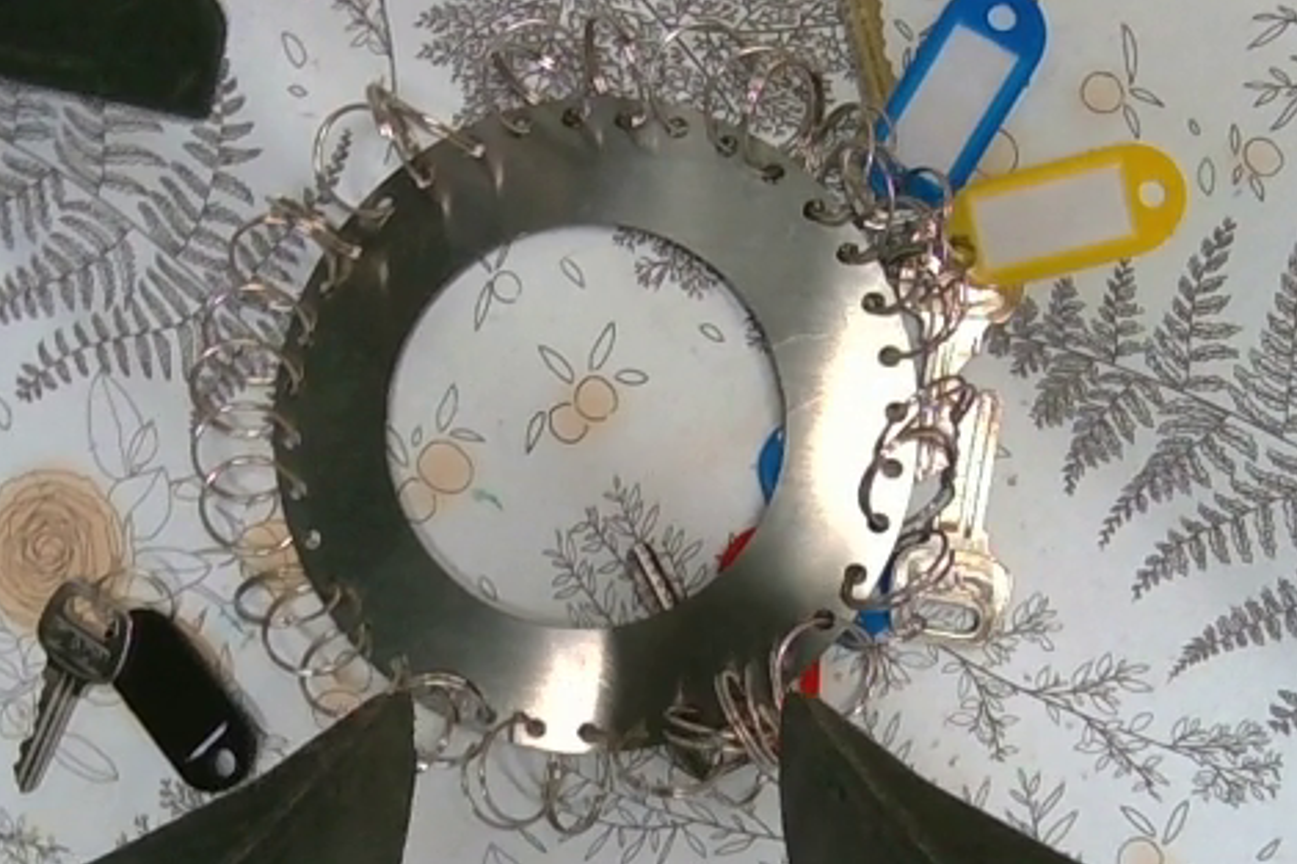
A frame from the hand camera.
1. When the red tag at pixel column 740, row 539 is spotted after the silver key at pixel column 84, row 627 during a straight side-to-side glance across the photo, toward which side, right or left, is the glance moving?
right
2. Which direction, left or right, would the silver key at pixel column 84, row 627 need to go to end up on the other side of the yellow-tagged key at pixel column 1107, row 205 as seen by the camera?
right
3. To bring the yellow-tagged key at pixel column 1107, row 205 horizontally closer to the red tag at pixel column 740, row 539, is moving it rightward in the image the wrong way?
yes
